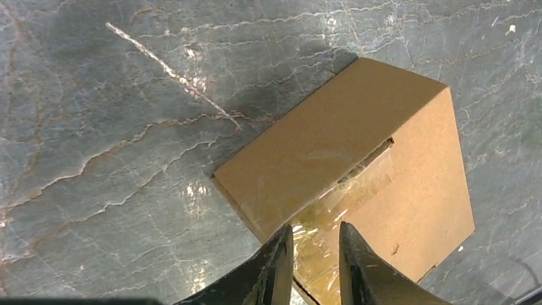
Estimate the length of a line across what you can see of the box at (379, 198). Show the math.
Real size: about 12.0 cm
Edges: (304, 101), (433, 266)
Size in pixels = sqrt((433 - 304)^2 + (266 - 101)^2) = 209 px
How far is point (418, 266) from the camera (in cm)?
21.6
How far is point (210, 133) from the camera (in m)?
0.178
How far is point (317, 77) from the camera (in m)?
0.197
